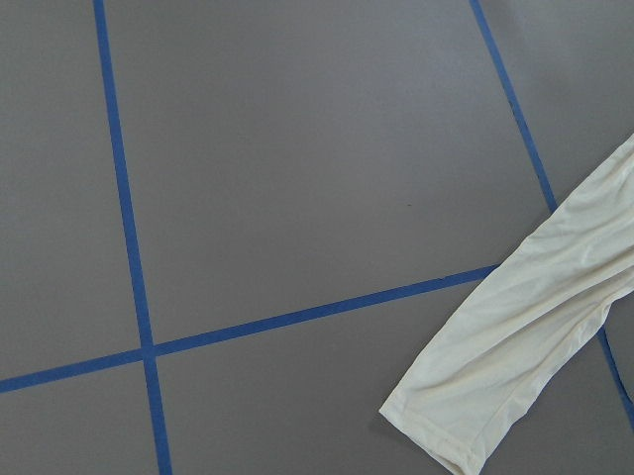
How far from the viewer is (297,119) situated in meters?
0.454

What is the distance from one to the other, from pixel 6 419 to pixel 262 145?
31.3cm

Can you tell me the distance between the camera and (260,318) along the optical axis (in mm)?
401

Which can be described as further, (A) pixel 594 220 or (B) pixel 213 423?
(A) pixel 594 220

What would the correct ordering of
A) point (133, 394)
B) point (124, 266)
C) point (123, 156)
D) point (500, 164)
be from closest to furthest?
point (133, 394)
point (124, 266)
point (123, 156)
point (500, 164)

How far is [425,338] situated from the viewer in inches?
16.15

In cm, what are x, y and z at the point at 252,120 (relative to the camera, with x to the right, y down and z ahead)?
(-6.4, -11.7, 44.9)

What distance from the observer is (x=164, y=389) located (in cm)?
37.8

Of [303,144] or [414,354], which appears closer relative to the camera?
[414,354]

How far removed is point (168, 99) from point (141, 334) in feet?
0.736

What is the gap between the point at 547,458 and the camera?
393 millimetres

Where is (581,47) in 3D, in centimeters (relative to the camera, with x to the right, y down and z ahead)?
(29.4, -21.6, 51.2)

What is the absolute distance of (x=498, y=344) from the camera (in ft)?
1.342

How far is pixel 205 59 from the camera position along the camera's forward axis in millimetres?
462

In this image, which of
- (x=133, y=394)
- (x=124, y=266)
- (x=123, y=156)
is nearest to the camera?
(x=133, y=394)

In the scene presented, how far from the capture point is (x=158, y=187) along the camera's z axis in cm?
42.2

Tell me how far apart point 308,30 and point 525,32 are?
242 millimetres

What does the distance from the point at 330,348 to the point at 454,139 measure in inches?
9.58

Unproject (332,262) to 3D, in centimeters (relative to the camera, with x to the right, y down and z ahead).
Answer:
(1.4, 2.1, 42.0)

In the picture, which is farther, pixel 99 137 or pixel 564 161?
pixel 564 161

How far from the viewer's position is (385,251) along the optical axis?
0.428 m

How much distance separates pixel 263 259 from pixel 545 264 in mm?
265

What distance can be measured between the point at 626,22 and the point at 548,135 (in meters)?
0.192
